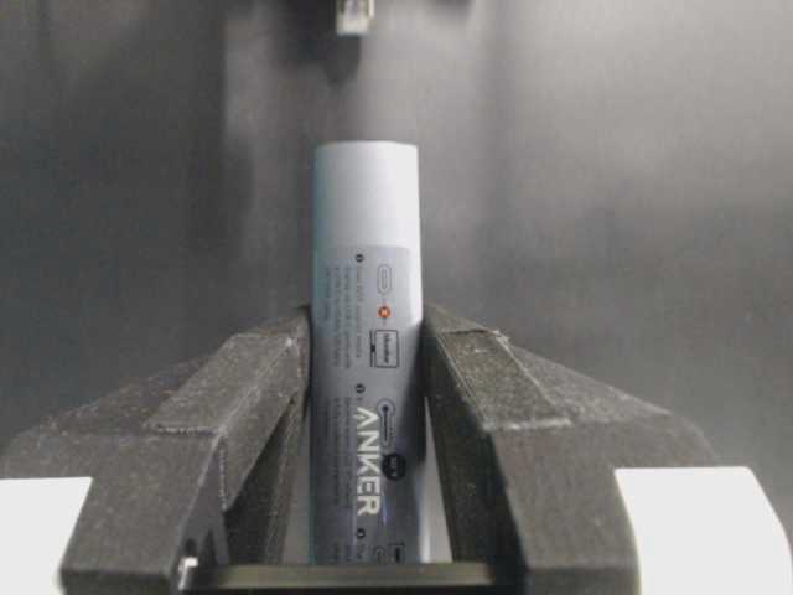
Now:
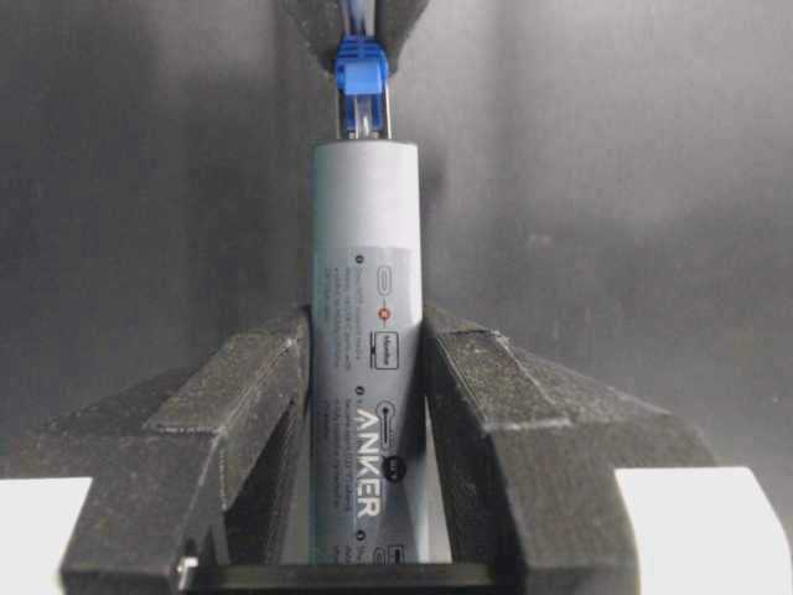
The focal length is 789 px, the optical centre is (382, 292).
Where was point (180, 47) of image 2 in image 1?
out of view
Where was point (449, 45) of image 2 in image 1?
out of view
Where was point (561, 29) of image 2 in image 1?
out of view
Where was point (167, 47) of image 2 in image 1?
out of view
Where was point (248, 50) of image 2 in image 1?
out of view
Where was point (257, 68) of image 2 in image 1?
out of view
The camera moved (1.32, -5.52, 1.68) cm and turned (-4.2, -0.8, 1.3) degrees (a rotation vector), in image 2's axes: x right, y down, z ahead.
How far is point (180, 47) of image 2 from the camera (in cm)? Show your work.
Same point in image 1: out of view, so can't triangulate
Depth by eye ~ 18.8 cm
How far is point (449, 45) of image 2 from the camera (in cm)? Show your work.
Same point in image 1: out of view, so can't triangulate
Depth by eye ~ 19.3 cm
